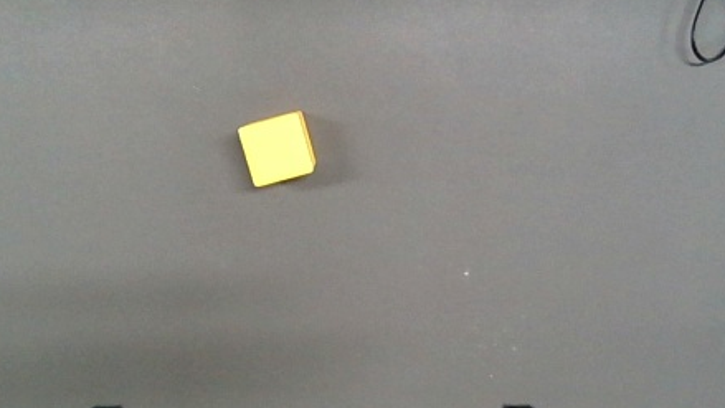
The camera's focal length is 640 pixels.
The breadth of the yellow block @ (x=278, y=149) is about 52 millimetres.
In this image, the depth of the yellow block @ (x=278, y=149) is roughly 516 millimetres.
